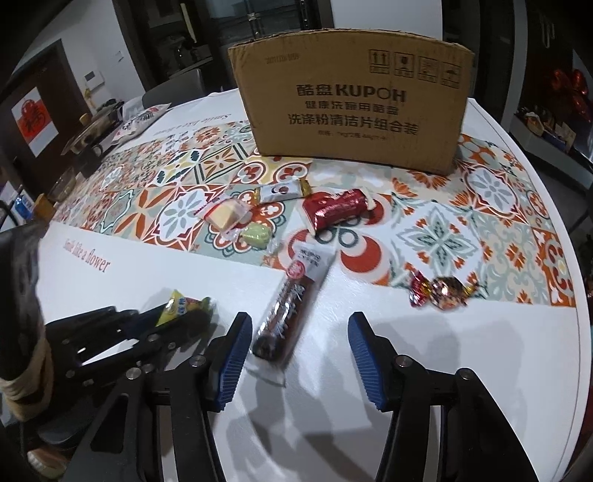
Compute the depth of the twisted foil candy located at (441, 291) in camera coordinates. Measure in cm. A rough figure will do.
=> ~13 cm
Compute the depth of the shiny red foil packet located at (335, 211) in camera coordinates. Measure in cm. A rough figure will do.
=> ~18 cm
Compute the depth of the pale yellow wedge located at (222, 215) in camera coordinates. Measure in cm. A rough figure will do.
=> ~21 cm
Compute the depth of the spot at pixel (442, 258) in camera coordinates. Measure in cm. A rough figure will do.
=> ~16 cm
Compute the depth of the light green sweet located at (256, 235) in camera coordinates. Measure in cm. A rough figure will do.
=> ~19 cm
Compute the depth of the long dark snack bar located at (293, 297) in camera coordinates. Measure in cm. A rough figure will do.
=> ~15 cm
